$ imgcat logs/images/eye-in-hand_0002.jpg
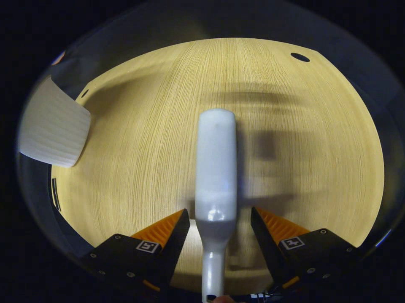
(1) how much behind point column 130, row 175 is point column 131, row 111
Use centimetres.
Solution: 3.5
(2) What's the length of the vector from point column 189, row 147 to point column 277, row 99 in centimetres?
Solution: 13.4
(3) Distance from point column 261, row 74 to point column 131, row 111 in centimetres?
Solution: 21.1
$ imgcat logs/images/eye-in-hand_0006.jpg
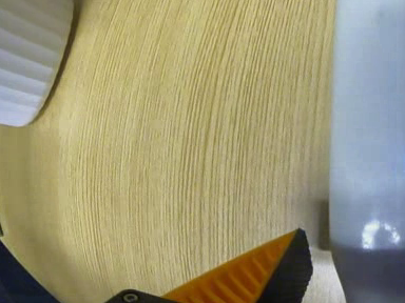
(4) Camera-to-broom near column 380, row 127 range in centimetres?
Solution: 11.0
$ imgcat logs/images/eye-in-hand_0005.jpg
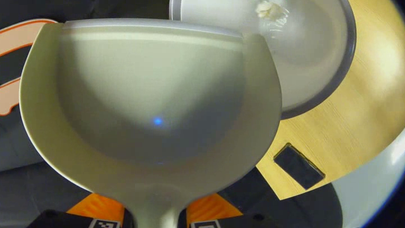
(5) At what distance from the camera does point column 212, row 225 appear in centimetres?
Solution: 7.3
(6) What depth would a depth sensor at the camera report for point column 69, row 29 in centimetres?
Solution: 10.7
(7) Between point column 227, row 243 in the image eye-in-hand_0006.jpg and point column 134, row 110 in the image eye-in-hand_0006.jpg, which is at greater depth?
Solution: point column 134, row 110 in the image eye-in-hand_0006.jpg
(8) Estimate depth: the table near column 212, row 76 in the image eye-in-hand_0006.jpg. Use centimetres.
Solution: 20.0
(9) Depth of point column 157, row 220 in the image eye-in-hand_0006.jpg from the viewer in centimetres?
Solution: 22.5
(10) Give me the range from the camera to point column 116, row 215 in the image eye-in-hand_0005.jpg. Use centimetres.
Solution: 7.4
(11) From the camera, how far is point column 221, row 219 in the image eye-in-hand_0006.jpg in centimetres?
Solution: 19.2
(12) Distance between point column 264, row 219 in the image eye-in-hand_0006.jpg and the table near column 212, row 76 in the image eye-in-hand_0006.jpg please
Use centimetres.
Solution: 9.7
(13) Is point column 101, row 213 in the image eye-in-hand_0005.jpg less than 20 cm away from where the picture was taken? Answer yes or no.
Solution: yes
